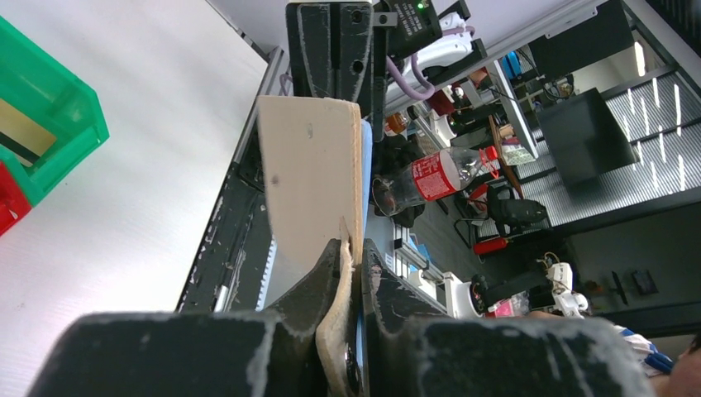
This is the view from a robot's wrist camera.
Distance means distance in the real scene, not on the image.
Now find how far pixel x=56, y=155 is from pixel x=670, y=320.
4676 mm.

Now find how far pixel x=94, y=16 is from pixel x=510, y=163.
3336 mm.

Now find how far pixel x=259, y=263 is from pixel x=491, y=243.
4013 mm.

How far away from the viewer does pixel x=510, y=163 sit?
3308 mm.

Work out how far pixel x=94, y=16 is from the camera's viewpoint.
501 mm.

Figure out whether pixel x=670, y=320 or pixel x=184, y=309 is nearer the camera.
Pixel x=184, y=309.

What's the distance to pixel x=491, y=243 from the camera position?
4176 mm.

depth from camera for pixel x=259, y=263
583 mm.

